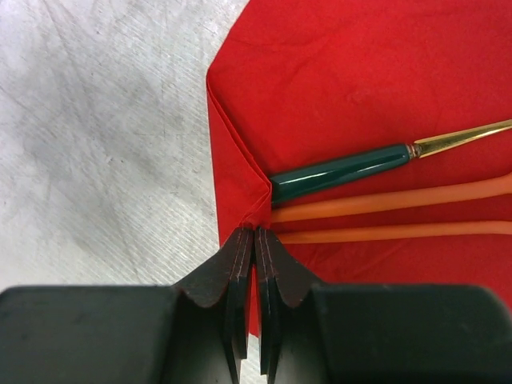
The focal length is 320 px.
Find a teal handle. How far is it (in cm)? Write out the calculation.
Position in the image: (301, 182)
Endpoints: (272, 190), (407, 150)
Apparent size = sqrt((407 - 272)**2 + (190 - 150)**2) = 141 px
True size ~ 6.2 cm
Depth = focal length * true size / apparent size = 320 * 6.2 / 141 = 14.1 cm
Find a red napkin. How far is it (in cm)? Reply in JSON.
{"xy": [315, 82], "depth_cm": 14.6}
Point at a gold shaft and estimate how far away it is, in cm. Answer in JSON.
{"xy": [426, 147], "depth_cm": 13.5}
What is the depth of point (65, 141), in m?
0.195
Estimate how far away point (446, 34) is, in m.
0.128
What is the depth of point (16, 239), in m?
0.225
